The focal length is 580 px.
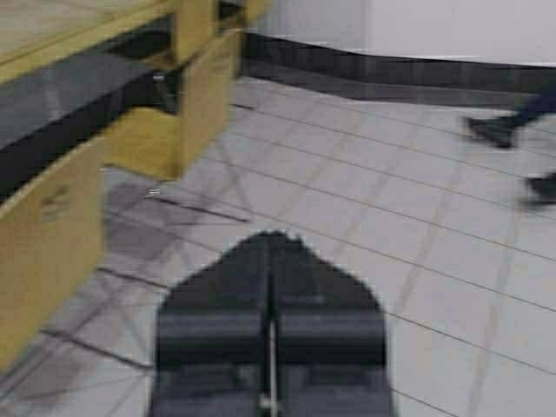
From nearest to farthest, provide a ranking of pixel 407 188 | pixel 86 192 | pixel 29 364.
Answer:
1. pixel 86 192
2. pixel 29 364
3. pixel 407 188

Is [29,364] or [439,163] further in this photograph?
[439,163]

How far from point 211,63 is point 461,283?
1081mm

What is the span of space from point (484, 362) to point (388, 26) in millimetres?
2009

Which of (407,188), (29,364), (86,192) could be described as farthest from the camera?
(407,188)

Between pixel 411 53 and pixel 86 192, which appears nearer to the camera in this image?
pixel 86 192

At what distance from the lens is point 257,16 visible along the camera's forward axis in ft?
9.658

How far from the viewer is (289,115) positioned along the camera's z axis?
2929 mm

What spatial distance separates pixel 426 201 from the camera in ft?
7.661

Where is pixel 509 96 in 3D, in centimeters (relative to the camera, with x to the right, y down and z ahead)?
(127.6, -71.4, 318.1)

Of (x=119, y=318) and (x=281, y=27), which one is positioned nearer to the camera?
(x=119, y=318)

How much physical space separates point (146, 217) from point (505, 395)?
4.588 ft

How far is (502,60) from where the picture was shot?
10.170 feet

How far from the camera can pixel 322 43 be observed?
10.366 feet

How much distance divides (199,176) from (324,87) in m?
1.120

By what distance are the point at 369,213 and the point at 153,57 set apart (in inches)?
44.87

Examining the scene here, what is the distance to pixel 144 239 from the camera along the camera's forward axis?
6.983ft

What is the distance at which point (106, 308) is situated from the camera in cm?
184.2

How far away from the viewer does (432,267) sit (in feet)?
6.569

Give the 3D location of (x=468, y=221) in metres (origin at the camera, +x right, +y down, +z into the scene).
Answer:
(0.734, -0.019, 2.224)

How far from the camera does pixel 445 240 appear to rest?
212.5 centimetres

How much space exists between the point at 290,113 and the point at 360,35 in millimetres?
604

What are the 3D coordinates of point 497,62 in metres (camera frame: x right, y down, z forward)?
(1.180, -0.885, 3.105)
